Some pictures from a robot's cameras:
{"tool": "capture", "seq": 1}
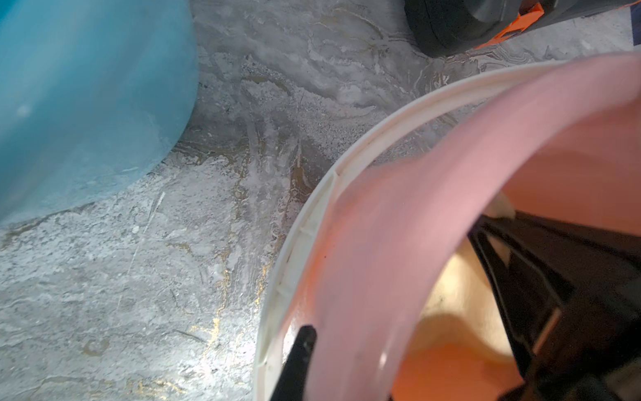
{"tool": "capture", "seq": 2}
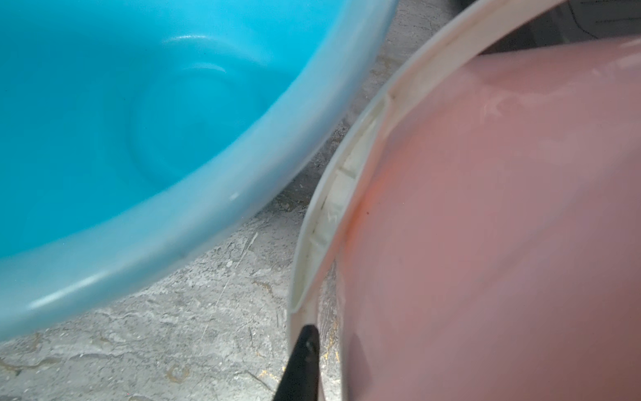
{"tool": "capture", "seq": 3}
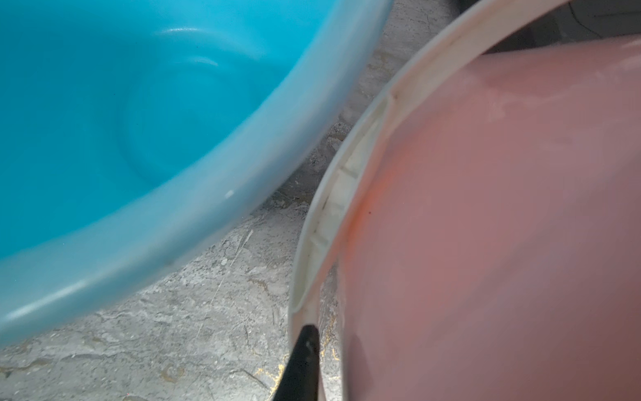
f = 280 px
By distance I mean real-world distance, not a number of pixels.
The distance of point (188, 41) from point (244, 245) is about 15.5 centimetres.
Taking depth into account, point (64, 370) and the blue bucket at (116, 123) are 16.1 centimetres apart.
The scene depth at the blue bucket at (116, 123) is 20.6 centimetres.
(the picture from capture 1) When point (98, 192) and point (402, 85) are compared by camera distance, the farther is point (402, 85).
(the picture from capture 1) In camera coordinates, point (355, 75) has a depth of 23.7 centimetres.
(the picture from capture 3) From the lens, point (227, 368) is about 20.8 centimetres away.
